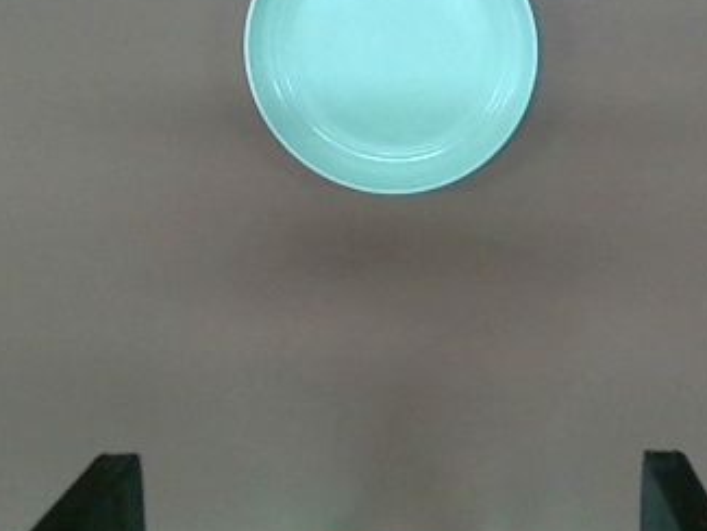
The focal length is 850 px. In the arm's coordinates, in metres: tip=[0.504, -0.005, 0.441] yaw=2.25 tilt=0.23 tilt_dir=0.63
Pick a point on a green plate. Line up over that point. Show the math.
Green plate: at (392, 46)
Where the gripper would land: (437, 42)
Error right in the image ≈ -0.032 m
Error up in the image ≈ -0.003 m
Image right, in the arm's axes = (cos(yaw), sin(yaw)) = (cos(2.25), sin(2.25)) = (-0.628, 0.778)
Image up, in the arm's axes = (-sin(yaw), cos(yaw)) = (-0.778, -0.628)
Move = error right * image right + error up * image up = -0.032 * (-0.628, 0.778) + (-0.003) * (-0.778, -0.628) = (0.022, -0.023) m
Goal = tip + move = (0.504, -0.005) + (0.022, -0.023) = (0.526, -0.028) m
Length of the move = sqrt(0.022^2 + (-0.023)^2) = 0.032 m
Lined up to begin with (within 0.02 m)? 0.032 >= 0.02, so no
